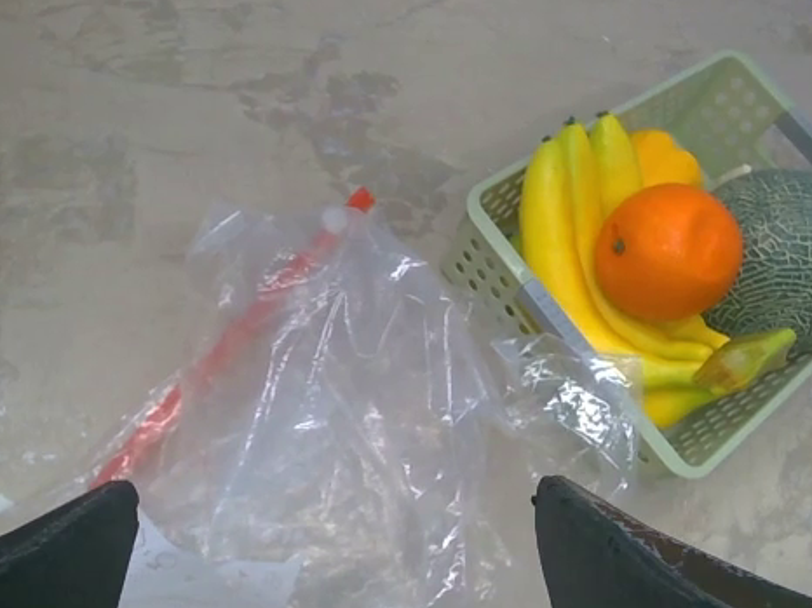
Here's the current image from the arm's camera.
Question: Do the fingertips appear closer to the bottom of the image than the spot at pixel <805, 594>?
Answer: no

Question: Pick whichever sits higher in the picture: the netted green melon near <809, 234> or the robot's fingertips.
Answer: the netted green melon near <809, 234>

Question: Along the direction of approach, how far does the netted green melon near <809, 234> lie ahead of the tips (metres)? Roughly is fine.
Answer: 0.24 metres

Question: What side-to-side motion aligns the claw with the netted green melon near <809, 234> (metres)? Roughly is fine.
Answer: right by 0.26 metres

